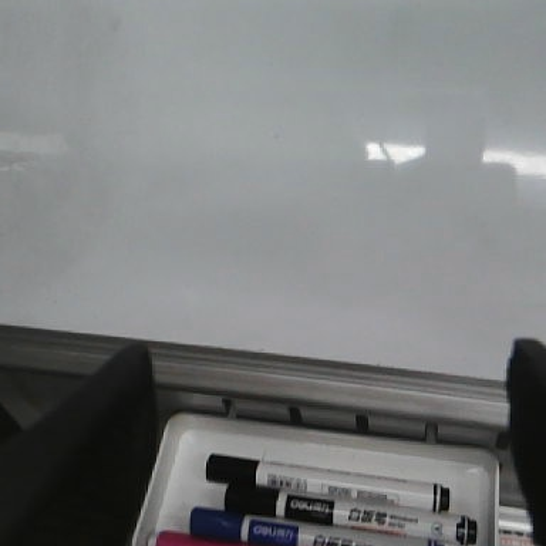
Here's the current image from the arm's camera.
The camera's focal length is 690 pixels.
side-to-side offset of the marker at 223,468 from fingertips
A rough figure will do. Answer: 6cm to the left
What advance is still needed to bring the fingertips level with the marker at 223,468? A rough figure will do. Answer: 24cm
